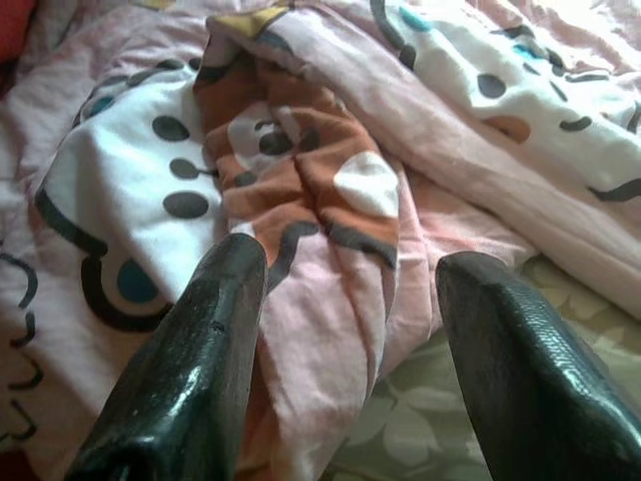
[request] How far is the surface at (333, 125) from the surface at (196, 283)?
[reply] 15.9 cm.
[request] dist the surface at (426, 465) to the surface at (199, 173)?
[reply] 21.7 cm.
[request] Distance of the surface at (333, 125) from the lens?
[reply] 21.6 cm.
